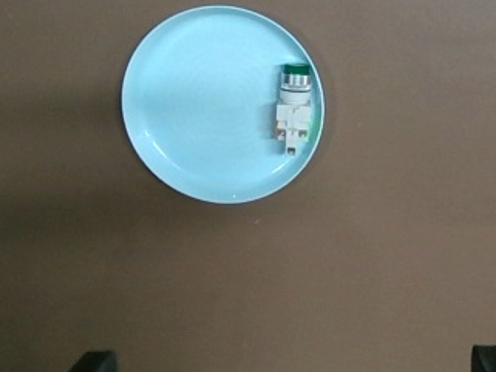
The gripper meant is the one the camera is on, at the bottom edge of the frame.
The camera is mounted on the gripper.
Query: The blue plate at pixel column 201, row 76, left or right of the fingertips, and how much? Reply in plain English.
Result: Relative to the jaws, the side-to-side position of the blue plate is 0.115 m to the left.
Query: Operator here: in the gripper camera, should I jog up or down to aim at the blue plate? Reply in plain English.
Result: In the camera picture, the vertical way to aim at the blue plate is up.
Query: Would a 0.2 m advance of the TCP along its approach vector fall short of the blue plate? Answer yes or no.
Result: yes
